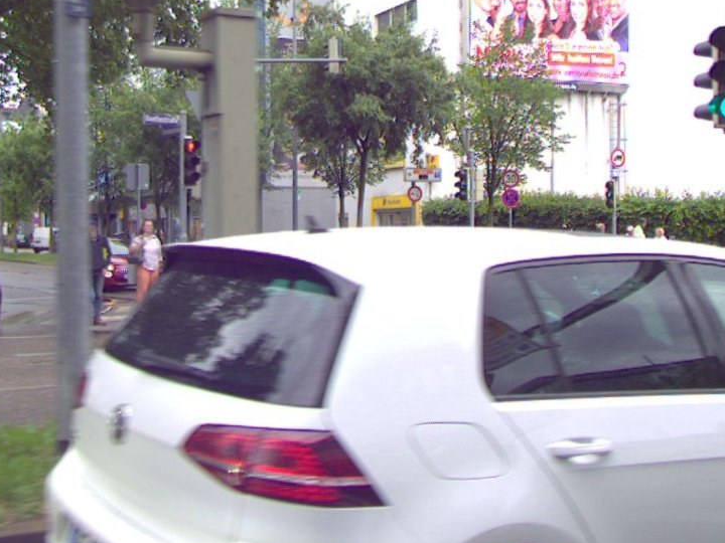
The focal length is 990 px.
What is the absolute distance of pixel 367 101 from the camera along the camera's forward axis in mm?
26818

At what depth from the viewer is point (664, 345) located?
309 centimetres

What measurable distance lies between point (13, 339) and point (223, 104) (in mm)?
9389

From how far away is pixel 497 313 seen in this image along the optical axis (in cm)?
274

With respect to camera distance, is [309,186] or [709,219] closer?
[709,219]

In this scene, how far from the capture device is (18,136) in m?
49.3

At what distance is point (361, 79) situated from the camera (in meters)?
28.2

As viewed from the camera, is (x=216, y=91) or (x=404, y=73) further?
(x=404, y=73)

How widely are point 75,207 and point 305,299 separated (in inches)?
117

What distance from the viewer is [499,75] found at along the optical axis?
3231 centimetres

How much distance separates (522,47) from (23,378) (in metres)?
26.9

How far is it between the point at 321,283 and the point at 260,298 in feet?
0.65

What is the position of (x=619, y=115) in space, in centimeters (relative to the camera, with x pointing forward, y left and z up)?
(5140, -1281, 764)

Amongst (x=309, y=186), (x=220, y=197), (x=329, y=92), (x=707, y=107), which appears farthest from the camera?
(x=309, y=186)

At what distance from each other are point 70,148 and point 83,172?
0.14 meters

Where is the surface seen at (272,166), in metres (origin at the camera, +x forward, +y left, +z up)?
(52.93, 4.94, 5.44)

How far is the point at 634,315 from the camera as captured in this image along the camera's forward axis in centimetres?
308

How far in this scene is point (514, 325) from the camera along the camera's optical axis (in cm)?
274

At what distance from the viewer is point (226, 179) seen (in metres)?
5.89

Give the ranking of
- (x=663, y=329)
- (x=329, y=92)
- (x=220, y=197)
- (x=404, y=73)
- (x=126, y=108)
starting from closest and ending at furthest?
(x=663, y=329) → (x=220, y=197) → (x=404, y=73) → (x=329, y=92) → (x=126, y=108)

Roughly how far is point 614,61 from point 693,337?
49.6 meters

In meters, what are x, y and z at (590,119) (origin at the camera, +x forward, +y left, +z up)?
(50.65, -11.22, 7.38)
